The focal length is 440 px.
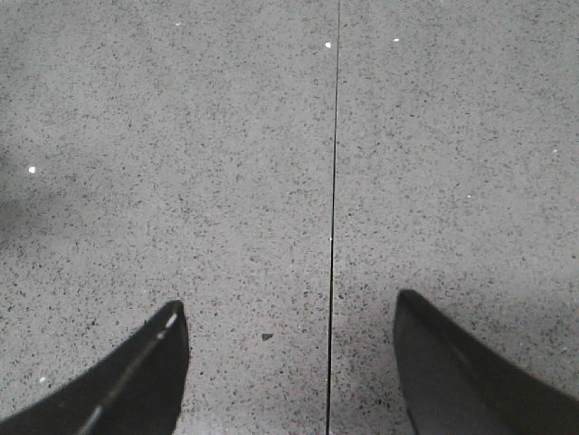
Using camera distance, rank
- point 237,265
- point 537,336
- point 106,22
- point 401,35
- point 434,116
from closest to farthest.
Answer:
point 537,336
point 237,265
point 434,116
point 401,35
point 106,22

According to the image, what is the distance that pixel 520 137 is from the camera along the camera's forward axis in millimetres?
329

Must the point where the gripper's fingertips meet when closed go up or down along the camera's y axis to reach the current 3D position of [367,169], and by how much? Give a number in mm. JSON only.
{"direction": "up", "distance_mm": 60}

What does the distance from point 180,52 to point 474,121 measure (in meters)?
0.264

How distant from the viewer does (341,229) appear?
0.316 meters

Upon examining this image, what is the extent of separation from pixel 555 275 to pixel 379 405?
0.138 m

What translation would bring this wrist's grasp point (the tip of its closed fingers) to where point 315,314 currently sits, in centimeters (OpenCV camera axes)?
(1.6, 3.9, 17.6)

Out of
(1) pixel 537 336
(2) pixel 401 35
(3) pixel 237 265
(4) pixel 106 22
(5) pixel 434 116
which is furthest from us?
(4) pixel 106 22

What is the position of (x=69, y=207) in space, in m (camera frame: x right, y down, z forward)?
(-0.172, 0.001, 0.356)

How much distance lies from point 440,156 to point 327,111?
95 millimetres

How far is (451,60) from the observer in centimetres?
36.8

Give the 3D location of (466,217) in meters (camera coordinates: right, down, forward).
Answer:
(0.123, 0.007, 0.308)

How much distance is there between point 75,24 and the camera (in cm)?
45.1

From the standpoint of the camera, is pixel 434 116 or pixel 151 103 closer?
pixel 434 116

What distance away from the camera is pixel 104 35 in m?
0.438

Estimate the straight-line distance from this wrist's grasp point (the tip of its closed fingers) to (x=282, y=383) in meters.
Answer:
0.179

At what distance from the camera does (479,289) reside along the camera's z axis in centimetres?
28.6

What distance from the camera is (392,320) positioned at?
285 mm

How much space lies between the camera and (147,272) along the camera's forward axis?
1.057 feet

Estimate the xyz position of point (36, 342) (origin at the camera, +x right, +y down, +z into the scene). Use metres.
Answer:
(-0.173, 0.093, 0.311)

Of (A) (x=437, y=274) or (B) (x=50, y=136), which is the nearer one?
(A) (x=437, y=274)

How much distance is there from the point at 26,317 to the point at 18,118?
0.189 metres

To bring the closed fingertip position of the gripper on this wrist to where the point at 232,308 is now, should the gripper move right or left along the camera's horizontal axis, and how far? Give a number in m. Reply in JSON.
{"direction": "left", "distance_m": 0.039}

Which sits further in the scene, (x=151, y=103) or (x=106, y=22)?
(x=106, y=22)

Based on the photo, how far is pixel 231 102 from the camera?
380 mm

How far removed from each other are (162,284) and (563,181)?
28.8 cm

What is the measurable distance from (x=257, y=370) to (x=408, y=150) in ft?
0.624
